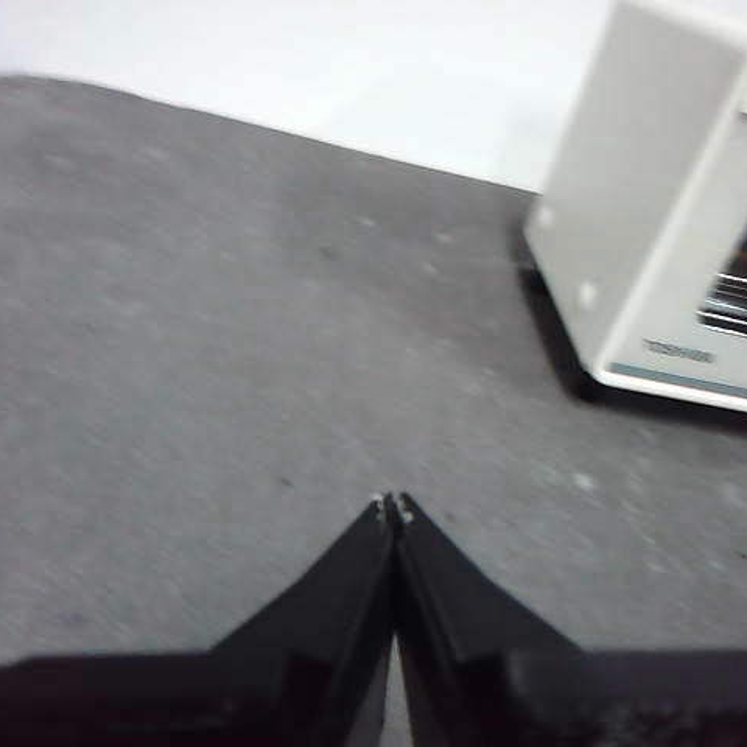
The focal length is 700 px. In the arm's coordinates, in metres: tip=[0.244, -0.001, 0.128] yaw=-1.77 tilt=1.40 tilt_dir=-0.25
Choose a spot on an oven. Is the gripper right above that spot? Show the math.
Oven: pixel (724, 218)
Spot straight below the gripper: below the image
Offset right in the image ≈ 0.159 m
Offset up in the image ≈ 0.239 m
Image right, in the arm's axes = (cos(yaw), sin(yaw)) = (cos(-1.77), sin(-1.77)) = (-0.198, -0.980)
Image up, in the arm's axes = (-sin(yaw), cos(yaw)) = (0.980, -0.198)
Move = offset right · image right + offset up · image up = 0.159 · (-0.198, -0.980) + 0.239 · (0.980, -0.198) = (0.203, -0.203) m
New position = tip + move = (0.244, -0.001) + (0.203, -0.203) = (0.447, -0.204) m
Length of the move = √(0.203² + (-0.203)²) = 0.287 m
Lined up (within 0.02 m)? 0.287 ≥ 0.02, so no
